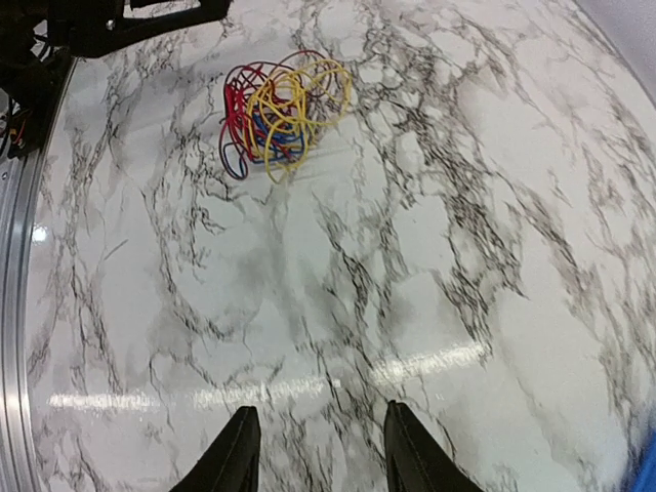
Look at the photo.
Depth-wise, the point at (46, 236) exceeds the point at (303, 315) by 0.047 metres.
The range from the camera to the point at (522, 98) is 0.272 metres.
Relative to the camera, the point at (54, 54) sits at a depth of 0.378 metres.
Taking depth into account, the point at (46, 236) and the point at (303, 315) are 0.269 metres apart.
The real-world distance between the point at (211, 346) and the point at (589, 366) is approximately 0.274 metres.
The camera is separated from the point at (306, 460) by 0.199 metres.
